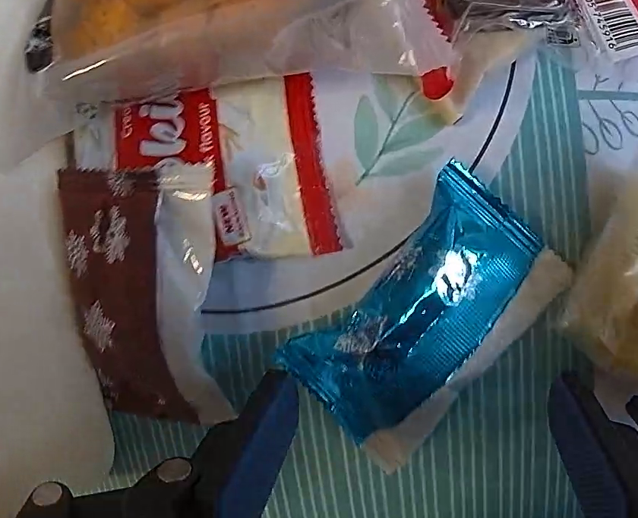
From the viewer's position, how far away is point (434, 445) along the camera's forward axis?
0.13 meters

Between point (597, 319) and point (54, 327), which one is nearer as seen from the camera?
point (597, 319)

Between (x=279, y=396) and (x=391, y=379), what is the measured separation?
1.16 inches

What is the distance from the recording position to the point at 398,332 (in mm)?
116

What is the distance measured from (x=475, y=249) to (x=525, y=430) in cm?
6.2

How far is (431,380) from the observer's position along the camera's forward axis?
116mm

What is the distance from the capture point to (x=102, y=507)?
76 millimetres

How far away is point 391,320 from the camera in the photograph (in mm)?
117

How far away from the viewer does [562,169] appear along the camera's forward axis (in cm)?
12.3

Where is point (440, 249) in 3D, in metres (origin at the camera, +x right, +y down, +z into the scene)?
(0.030, -0.002, 0.113)

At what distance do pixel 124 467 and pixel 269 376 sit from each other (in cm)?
7.7

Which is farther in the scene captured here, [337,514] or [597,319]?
[337,514]

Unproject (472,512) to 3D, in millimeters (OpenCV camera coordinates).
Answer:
(46, 83, 130)

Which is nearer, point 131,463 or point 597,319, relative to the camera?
point 597,319

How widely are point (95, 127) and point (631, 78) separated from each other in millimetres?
169

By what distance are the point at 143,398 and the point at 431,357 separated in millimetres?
83

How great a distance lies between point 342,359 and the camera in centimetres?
11.9

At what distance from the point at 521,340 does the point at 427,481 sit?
0.174 feet

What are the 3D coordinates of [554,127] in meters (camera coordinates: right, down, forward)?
(0.069, -0.040, 0.123)

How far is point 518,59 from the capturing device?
4.86 inches

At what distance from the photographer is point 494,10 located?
10.9 centimetres
